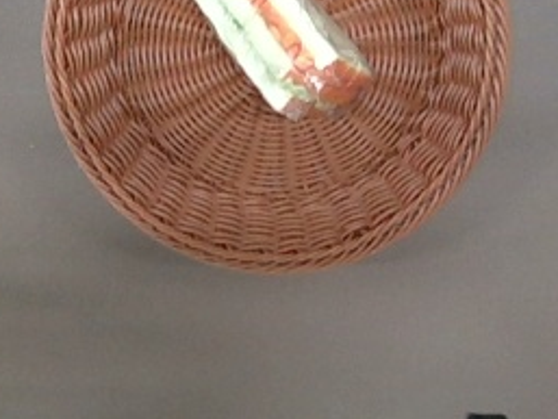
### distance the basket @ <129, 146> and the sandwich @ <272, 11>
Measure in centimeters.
16.0

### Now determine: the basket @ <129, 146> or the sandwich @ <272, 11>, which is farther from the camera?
basket

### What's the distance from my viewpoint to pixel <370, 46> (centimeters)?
56.0

